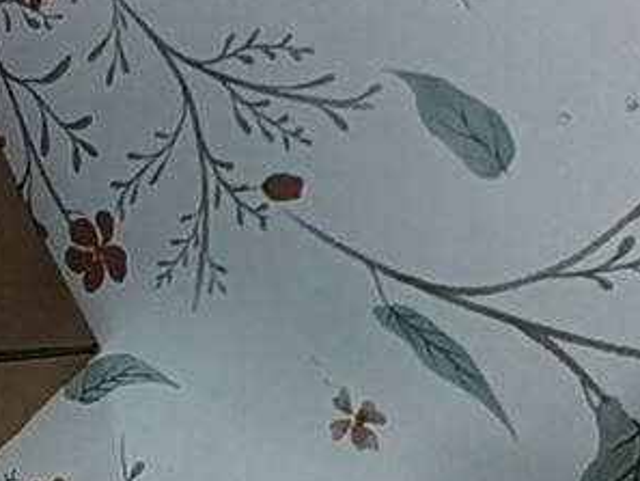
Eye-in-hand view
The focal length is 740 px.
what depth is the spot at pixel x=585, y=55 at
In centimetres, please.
11.4
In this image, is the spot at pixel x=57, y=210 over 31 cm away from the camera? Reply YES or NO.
NO
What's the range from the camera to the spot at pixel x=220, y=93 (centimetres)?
14.5
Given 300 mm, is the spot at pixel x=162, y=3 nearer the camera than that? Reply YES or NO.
YES
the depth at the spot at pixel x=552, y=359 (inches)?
4.5
